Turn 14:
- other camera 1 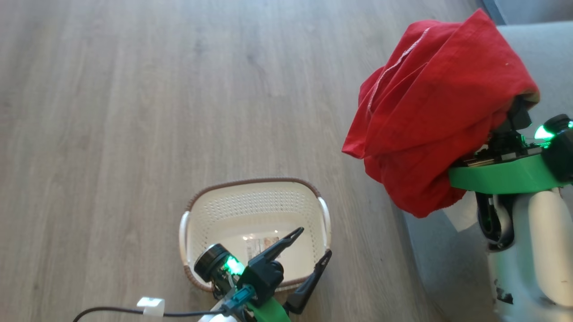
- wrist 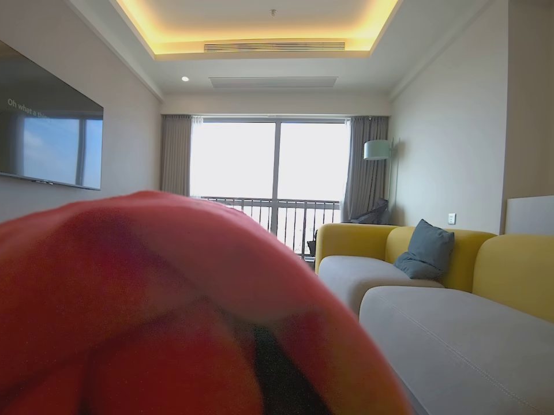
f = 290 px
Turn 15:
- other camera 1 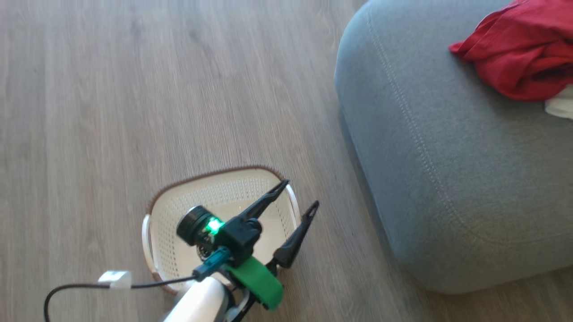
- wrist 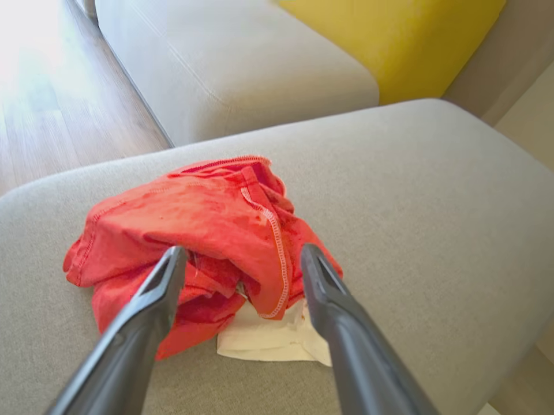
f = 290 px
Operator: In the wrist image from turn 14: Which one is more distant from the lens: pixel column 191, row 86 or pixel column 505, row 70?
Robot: That's pixel column 191, row 86.
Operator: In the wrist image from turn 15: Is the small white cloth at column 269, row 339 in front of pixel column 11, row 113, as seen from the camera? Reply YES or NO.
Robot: YES
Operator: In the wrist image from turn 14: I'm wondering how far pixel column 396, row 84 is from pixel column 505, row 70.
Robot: 1.65 meters or so.
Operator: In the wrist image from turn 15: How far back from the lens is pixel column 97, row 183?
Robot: 0.37 meters from the camera.
